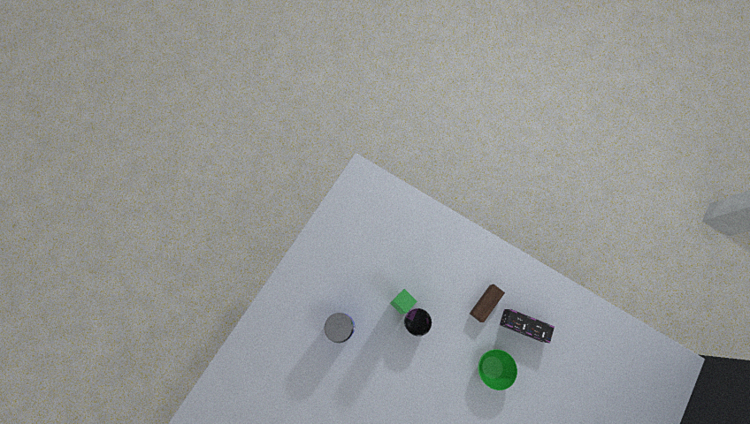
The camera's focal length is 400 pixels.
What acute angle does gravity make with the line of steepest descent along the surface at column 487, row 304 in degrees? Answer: 90
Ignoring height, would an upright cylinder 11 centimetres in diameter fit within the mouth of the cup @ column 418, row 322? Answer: No.
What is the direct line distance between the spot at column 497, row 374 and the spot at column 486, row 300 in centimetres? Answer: 20
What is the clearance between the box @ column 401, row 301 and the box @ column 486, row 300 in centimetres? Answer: 17
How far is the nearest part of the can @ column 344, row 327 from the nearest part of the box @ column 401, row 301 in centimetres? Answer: 11
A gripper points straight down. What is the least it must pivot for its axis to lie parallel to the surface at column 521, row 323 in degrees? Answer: 90
